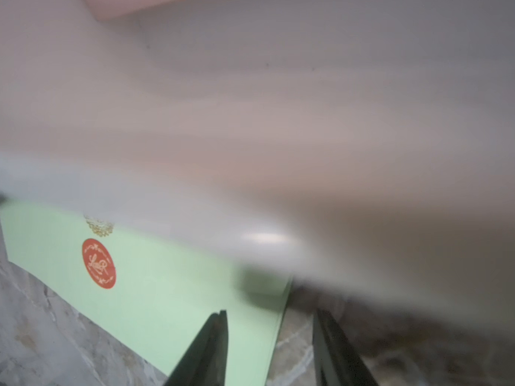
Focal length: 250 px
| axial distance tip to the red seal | 0.05 meters. |
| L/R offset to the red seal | Left: 0.10 meters. |
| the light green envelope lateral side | Left. |
